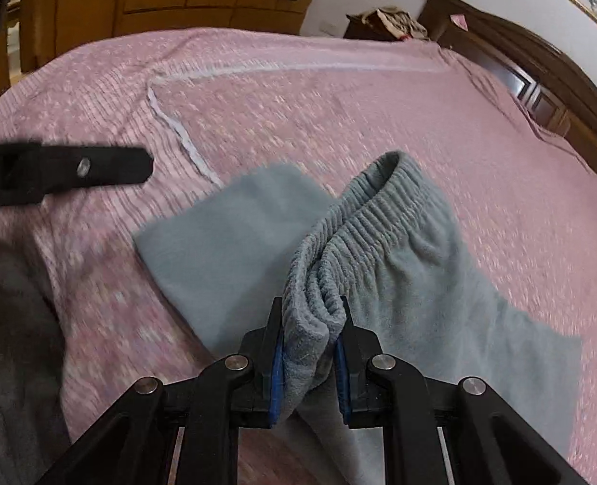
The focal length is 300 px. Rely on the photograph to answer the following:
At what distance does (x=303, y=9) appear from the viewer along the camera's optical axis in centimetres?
211.2

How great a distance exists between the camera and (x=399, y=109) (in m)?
0.473

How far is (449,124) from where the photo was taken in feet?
1.783

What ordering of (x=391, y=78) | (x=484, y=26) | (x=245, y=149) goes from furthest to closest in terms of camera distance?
(x=484, y=26) > (x=391, y=78) > (x=245, y=149)

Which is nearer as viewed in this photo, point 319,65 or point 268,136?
point 268,136

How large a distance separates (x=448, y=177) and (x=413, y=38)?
1837 millimetres

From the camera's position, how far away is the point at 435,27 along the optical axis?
1812 millimetres

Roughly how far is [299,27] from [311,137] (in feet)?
9.192

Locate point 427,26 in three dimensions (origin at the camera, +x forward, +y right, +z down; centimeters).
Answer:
(185.3, 107.4, -181.5)

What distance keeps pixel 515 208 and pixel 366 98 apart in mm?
318

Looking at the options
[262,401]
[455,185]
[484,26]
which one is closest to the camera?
[262,401]

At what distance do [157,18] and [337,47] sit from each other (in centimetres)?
133.7

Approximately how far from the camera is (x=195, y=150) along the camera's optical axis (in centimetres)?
24.2

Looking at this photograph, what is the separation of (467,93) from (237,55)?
1.071m

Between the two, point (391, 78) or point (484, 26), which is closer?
point (391, 78)

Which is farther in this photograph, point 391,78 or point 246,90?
point 391,78

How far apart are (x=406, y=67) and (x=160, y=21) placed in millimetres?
1442

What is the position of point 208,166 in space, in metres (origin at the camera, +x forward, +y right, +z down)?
(0.235, -0.075, -0.062)

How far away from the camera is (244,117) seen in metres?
0.293

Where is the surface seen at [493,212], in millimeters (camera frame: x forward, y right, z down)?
(367, 283, -42)

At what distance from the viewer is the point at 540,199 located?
50.7cm

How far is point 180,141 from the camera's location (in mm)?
244

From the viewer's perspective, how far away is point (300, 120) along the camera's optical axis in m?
0.324
